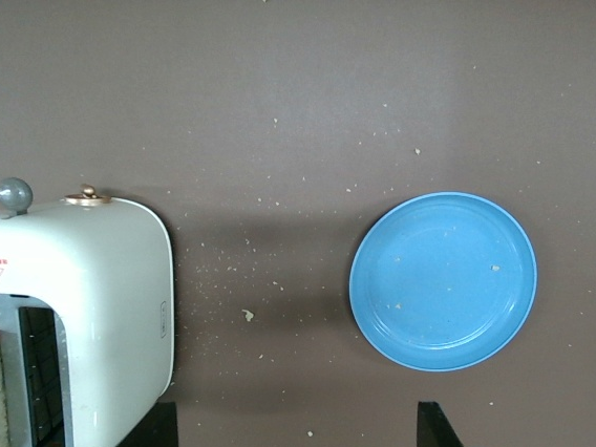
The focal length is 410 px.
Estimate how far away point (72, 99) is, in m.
0.401
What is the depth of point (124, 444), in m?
0.118
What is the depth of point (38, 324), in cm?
31.2
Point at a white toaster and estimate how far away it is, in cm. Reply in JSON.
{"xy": [80, 316], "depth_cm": 28.5}
